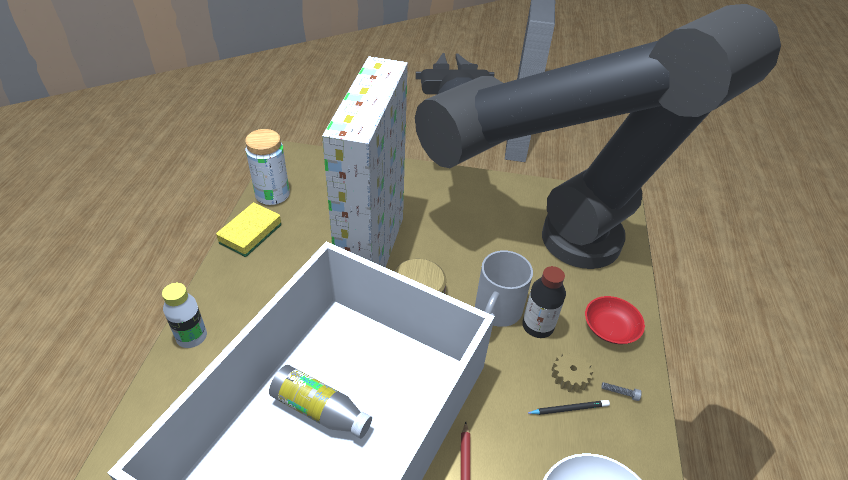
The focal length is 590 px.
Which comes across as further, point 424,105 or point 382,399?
point 424,105

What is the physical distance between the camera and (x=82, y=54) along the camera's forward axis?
286.9 centimetres

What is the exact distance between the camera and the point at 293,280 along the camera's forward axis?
78.3 cm

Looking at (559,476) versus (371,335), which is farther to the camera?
(371,335)

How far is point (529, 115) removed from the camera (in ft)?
2.614

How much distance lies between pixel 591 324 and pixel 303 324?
42.8 centimetres

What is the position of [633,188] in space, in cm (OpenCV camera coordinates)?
(30.9, -7.6, 87.2)

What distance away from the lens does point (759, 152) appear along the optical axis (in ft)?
9.402

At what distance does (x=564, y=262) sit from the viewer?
98.8cm

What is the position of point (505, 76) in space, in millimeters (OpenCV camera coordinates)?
(448, -899, 3257)

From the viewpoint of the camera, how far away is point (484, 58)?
338.7cm

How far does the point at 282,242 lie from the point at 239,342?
12.17 inches

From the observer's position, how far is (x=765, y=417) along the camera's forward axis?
1.861m

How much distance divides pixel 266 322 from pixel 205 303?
198mm

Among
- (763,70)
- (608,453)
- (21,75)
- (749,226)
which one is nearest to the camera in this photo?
(763,70)

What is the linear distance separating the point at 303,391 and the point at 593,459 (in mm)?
367

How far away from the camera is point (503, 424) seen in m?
0.782
